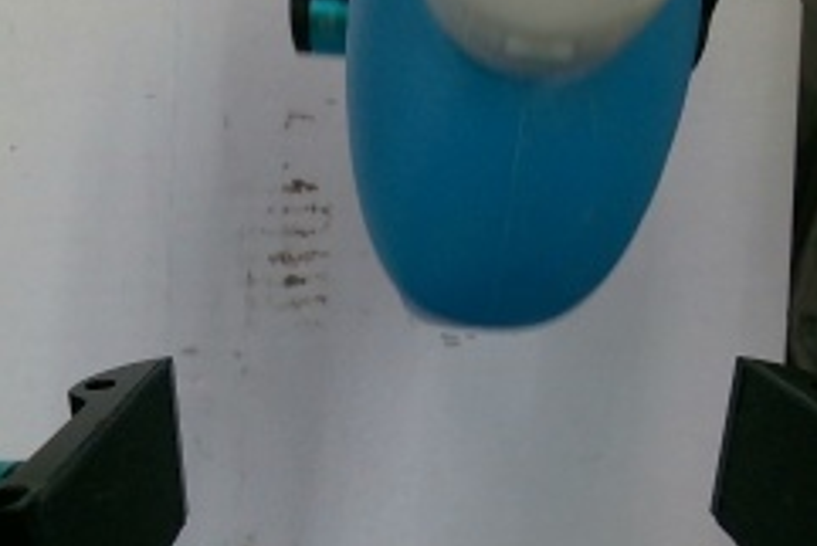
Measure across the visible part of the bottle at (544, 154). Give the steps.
Real size ≈ 4.8 cm
Edge pixels: (350, 154), (666, 154)
Size in pixels = 666 - 350 = 316 px
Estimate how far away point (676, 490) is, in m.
0.359
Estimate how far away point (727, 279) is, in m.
0.357
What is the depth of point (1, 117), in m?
0.355
